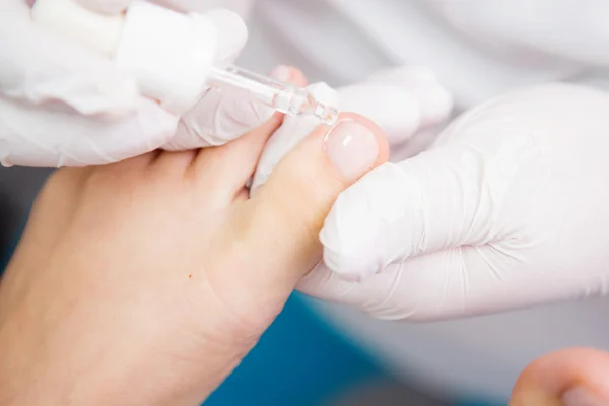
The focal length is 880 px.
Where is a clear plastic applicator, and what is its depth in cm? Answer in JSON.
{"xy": [273, 92], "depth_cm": 26.0}
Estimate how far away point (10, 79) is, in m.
0.241
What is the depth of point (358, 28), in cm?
37.0
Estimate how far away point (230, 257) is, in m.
0.291
